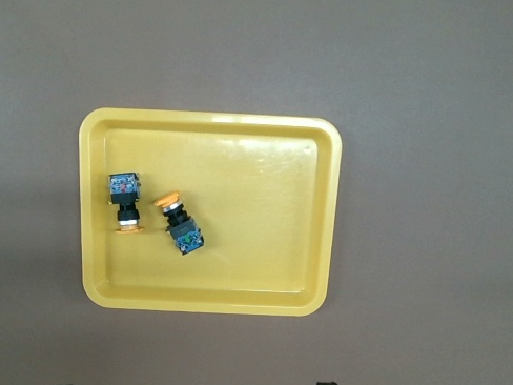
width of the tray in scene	13 inches
